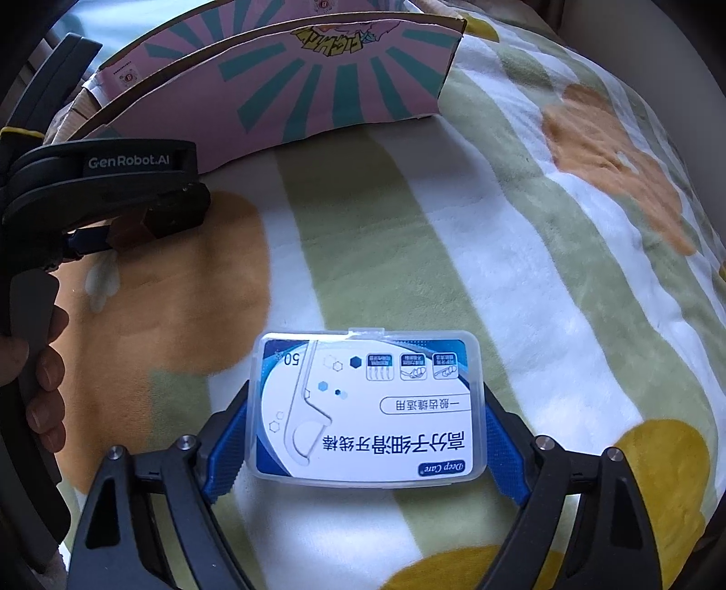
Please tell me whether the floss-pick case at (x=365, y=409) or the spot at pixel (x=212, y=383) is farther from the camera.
Farther: the spot at pixel (x=212, y=383)
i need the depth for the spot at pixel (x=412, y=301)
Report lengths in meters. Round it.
It's 0.13 m away.
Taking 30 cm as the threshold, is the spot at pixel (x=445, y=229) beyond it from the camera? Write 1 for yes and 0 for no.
0
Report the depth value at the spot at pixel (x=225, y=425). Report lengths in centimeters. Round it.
It's 8 cm away.
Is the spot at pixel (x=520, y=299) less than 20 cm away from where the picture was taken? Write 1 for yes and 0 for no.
1
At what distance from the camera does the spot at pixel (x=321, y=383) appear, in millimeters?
88 mm from the camera.
